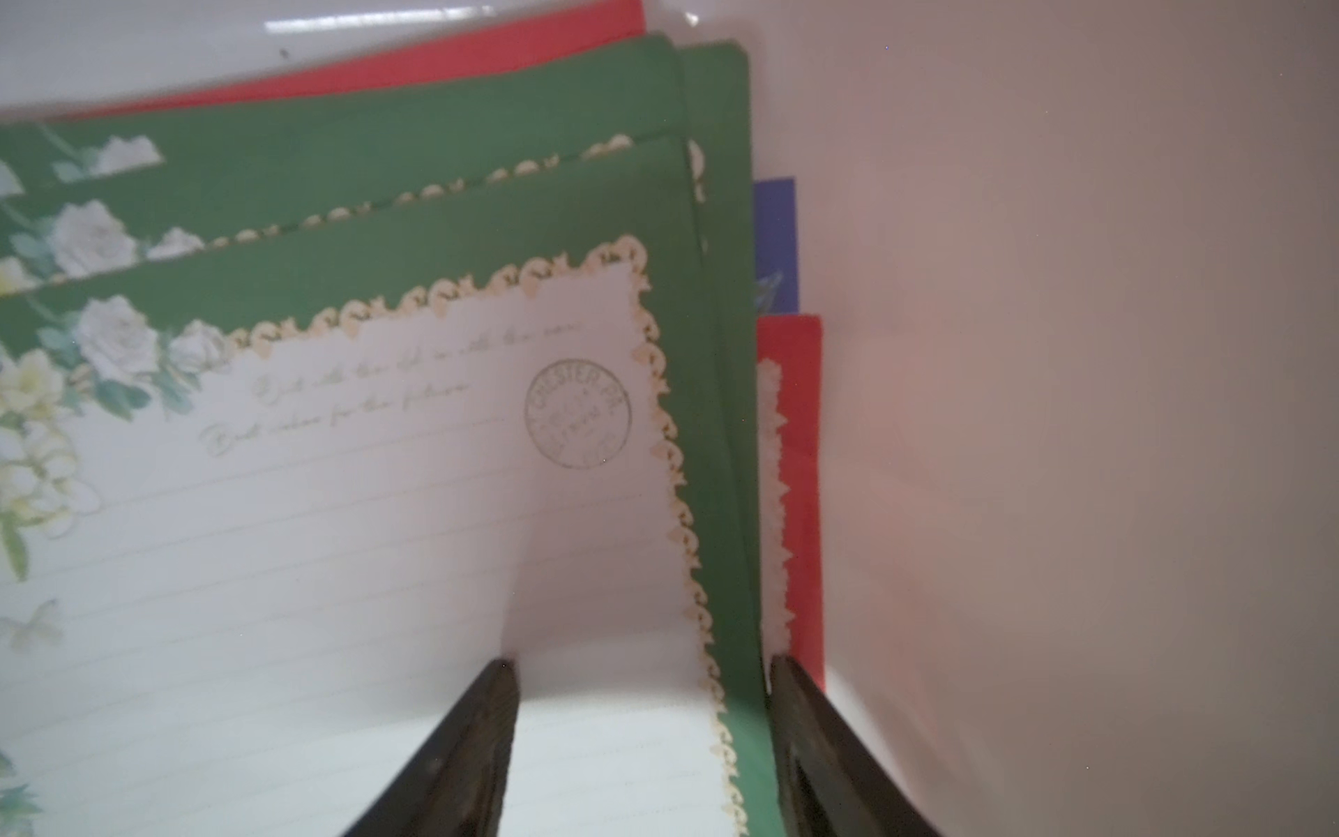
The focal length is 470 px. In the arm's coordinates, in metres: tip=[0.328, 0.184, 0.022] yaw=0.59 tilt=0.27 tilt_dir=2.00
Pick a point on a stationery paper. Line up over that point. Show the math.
Stationery paper: at (365, 443)
Where the gripper would land: (648, 652)
Gap right in the image ≈ -0.053 m
Gap up in the image ≈ 0.046 m
Image right, in the arm's axes = (cos(yaw), sin(yaw)) = (cos(0.59), sin(0.59)) = (0.831, 0.556)
Image up, in the arm's axes = (-sin(yaw), cos(yaw)) = (-0.556, 0.831)
Move = gap right × image right + gap up × image up = -0.053 × (0.831, 0.556) + 0.046 × (-0.556, 0.831) = (-0.070, 0.009) m
Goal = tip + move = (0.328, 0.184) + (-0.070, 0.009) = (0.258, 0.193) m
Distance to move = √((-0.070)² + 0.009²) = 0.071 m
Lined up to begin with (within 0.02 m)? 0.071 ≥ 0.02, so no
